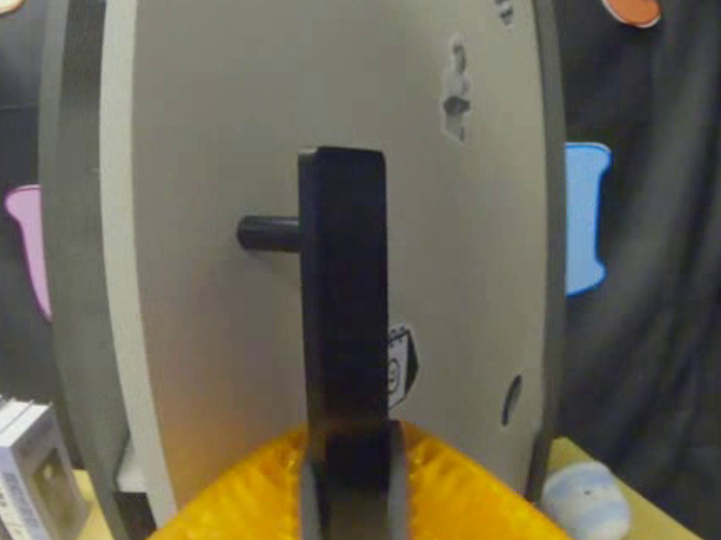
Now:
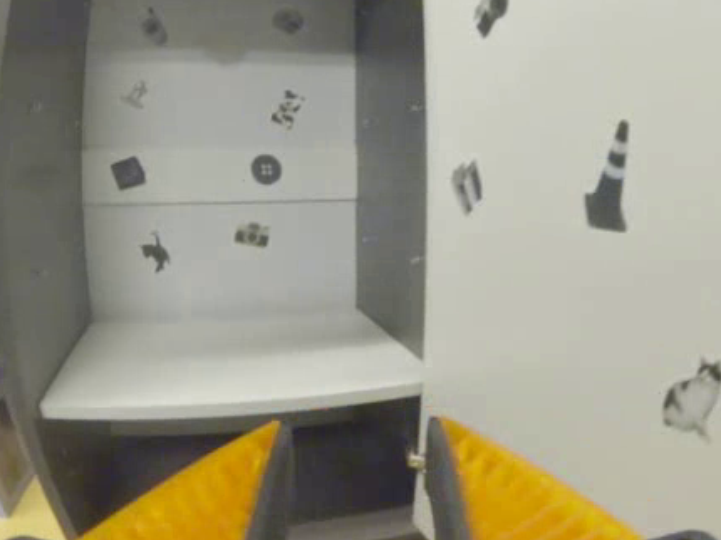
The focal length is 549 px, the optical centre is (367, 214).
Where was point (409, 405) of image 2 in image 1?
hidden
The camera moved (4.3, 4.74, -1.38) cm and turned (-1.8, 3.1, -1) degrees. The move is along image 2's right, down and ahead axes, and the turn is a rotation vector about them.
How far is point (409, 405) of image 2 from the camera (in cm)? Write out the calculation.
In image 1: hidden, so can't triangulate
Depth by eye: about 53.7 cm
